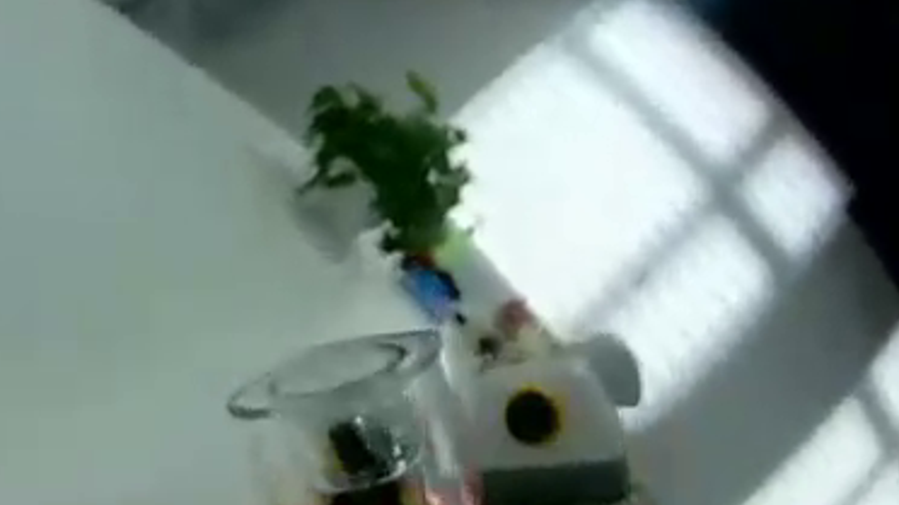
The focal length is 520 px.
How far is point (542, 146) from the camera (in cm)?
239.4
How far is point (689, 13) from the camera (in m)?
2.22
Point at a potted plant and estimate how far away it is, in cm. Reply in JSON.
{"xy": [378, 155], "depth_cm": 90.0}
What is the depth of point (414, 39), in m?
2.56
